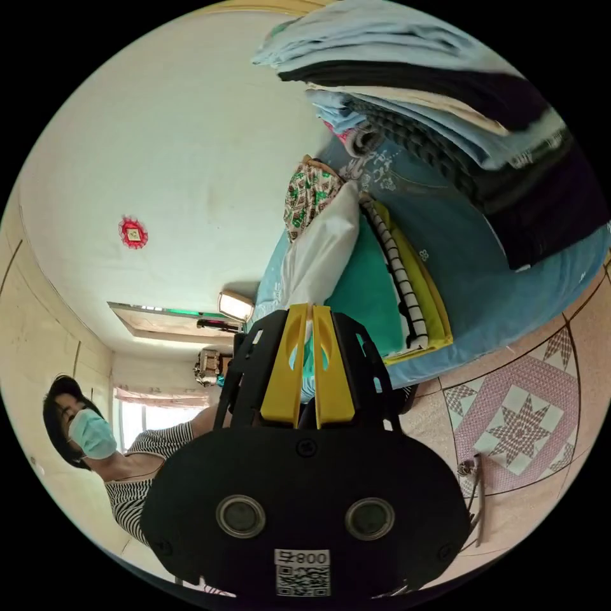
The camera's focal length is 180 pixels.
greater camera distance (the spot at pixel 191,178, the spot at pixel 211,265): the spot at pixel 211,265
nearer of the spot at pixel 188,245 and the spot at pixel 253,154: the spot at pixel 253,154
far object the spot at pixel 191,321 vs the spot at pixel 239,225: the spot at pixel 191,321
